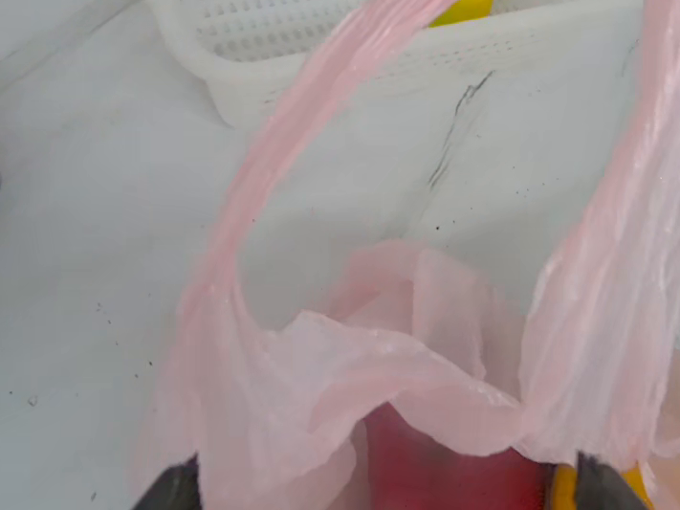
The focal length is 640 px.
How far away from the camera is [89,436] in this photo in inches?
13.21

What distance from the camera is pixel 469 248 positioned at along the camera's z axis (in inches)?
16.18

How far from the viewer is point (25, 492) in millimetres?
323

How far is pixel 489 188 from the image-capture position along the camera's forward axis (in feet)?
1.418

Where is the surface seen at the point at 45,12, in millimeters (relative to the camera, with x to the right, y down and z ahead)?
(-191, -150, 419)

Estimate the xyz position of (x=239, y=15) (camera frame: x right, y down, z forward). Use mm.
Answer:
(-69, -158, 438)

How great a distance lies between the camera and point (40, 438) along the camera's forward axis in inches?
13.05

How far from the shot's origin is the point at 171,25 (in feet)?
0.999

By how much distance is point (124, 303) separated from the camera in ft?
1.182

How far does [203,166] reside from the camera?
398 millimetres

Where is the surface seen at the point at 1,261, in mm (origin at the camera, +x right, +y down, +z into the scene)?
(-175, 0, 357)

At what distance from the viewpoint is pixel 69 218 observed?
371mm
